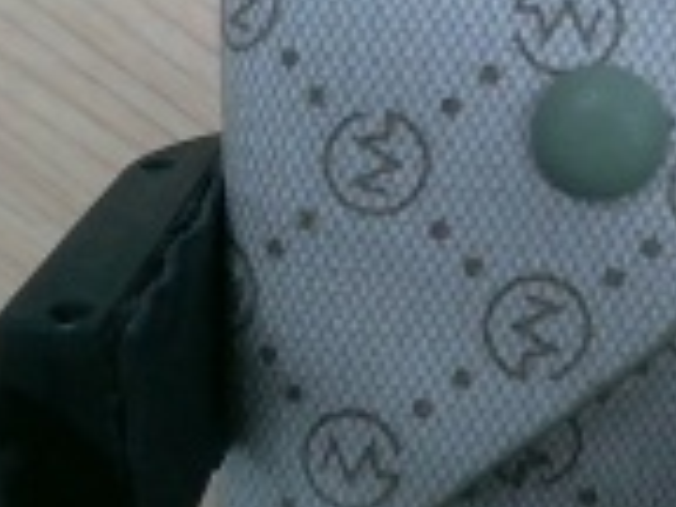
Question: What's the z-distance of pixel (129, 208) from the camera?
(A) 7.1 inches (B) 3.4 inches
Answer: B

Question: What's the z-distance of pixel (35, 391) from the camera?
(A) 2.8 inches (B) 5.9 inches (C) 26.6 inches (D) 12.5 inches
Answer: A

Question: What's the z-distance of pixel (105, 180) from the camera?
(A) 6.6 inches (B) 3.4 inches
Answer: A

